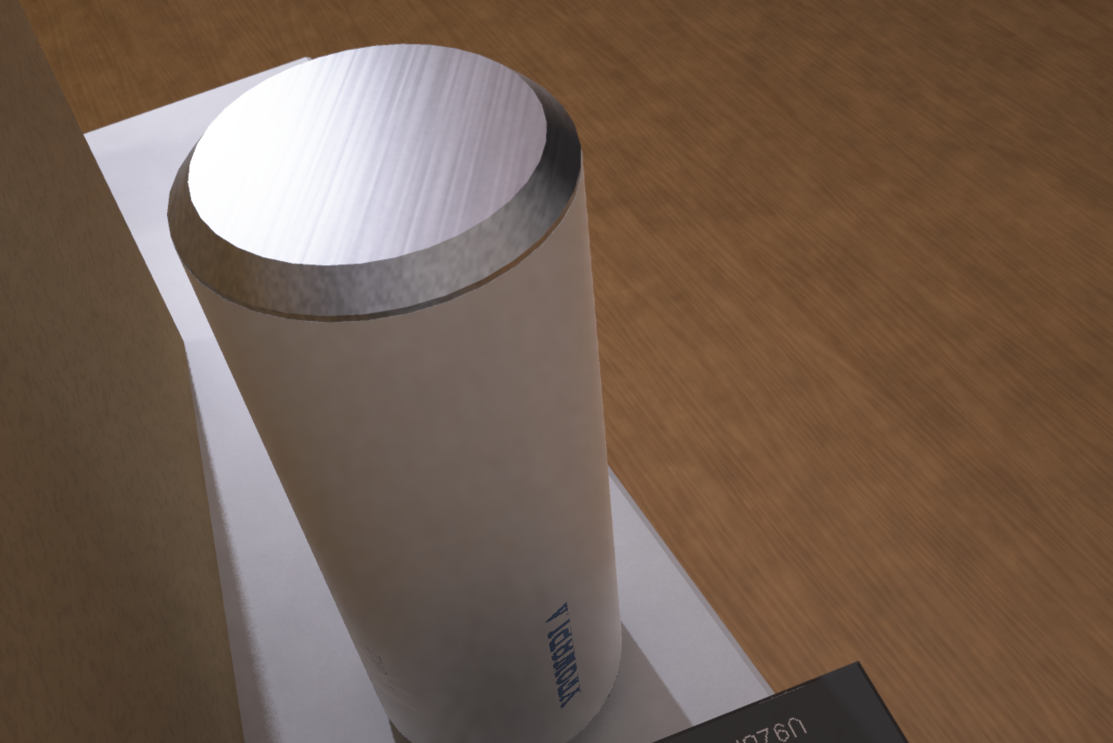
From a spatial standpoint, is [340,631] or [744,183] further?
[744,183]

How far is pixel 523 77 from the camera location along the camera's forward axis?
14.6 cm

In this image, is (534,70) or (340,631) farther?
(534,70)

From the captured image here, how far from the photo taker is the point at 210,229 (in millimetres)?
130

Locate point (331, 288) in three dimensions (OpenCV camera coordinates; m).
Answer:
(-0.025, -0.009, 0.124)

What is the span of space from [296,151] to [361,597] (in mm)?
74

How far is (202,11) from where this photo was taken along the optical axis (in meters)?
2.094

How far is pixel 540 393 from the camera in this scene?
0.479 feet

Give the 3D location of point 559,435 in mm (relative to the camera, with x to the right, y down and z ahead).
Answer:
(0, 9, 156)

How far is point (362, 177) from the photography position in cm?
13.4

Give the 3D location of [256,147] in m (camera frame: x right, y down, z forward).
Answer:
(-0.038, -0.028, 0.140)

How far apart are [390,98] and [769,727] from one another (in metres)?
0.097

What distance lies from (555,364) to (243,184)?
45 millimetres

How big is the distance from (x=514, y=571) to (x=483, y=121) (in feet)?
0.225

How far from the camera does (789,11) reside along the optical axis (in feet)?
6.304

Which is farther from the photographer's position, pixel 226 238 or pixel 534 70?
pixel 534 70

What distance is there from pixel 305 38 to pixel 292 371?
2002mm

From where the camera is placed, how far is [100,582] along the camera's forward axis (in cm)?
16.5

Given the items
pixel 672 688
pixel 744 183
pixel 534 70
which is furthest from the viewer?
pixel 534 70

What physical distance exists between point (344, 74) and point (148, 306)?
0.145 meters

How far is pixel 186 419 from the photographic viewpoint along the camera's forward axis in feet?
0.909

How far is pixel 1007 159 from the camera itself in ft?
5.275

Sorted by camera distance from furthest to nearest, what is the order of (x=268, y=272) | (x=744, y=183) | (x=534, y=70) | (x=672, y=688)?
(x=534, y=70)
(x=744, y=183)
(x=672, y=688)
(x=268, y=272)
